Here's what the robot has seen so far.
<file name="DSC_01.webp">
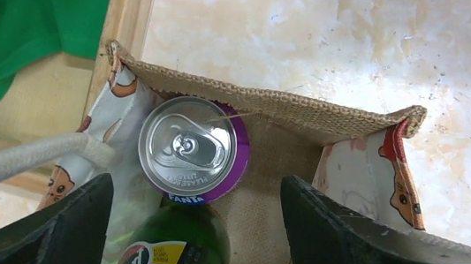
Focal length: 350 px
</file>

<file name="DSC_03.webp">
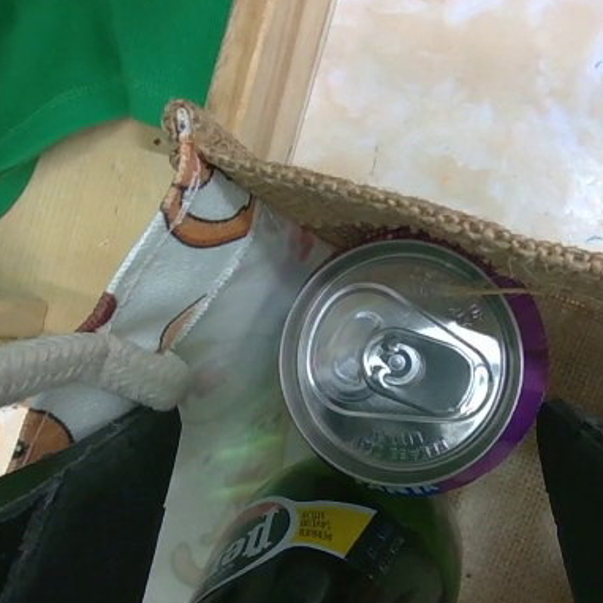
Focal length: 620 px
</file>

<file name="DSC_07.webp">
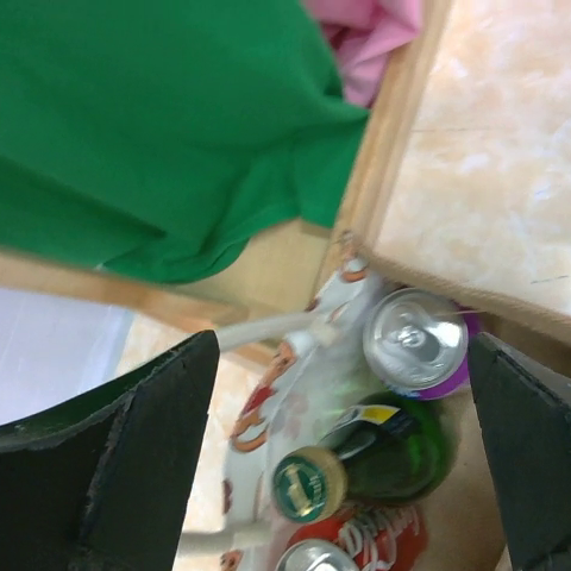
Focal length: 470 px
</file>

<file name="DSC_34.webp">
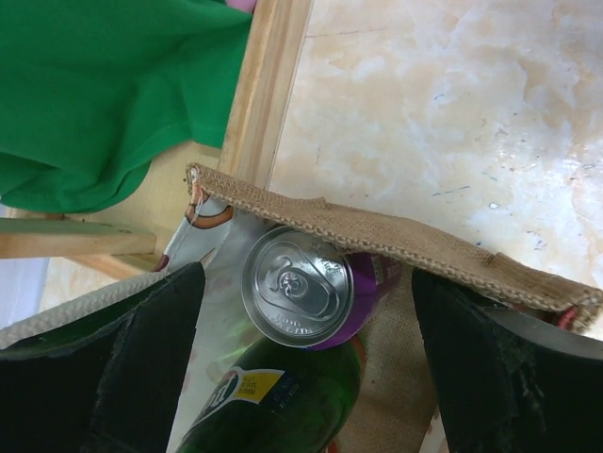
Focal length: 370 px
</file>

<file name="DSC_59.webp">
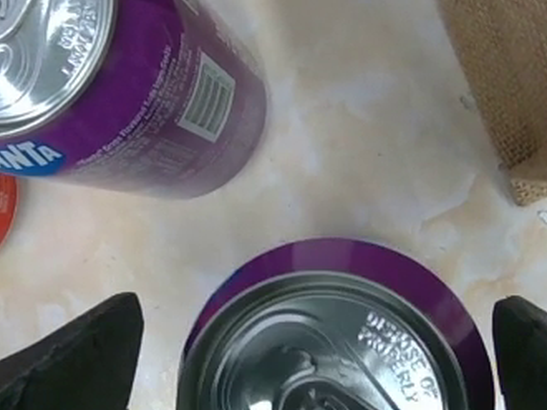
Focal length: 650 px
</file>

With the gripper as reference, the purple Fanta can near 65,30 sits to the left.
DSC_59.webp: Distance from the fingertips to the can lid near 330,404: four centimetres.
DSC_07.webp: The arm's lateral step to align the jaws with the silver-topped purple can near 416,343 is four centimetres to the right.
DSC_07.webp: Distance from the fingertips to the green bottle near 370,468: eleven centimetres.
